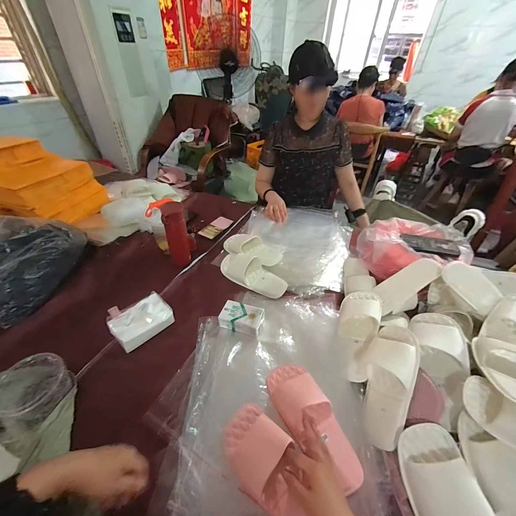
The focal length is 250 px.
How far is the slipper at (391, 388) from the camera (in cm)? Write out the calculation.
Edge pixels: (393, 326), (389, 451)
Physical span parallel to the image plane ~ 26.5 cm
Span in the image = sqrt((393 - 389)**2 + (451 - 326)**2) = 125 px
Depth = focal length * physical span / span in the image = 250 * 26.5 / 125 = 53.0 cm
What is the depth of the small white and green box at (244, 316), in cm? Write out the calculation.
Edge pixels: (220, 312), (262, 323)
Physical span parallel to the image plane ~ 11.7 cm
Span in the image = sqrt((262 - 220)**2 + (323 - 312)**2) = 43 px
Depth = focal length * physical span / span in the image = 250 * 11.7 / 43 = 68.0 cm
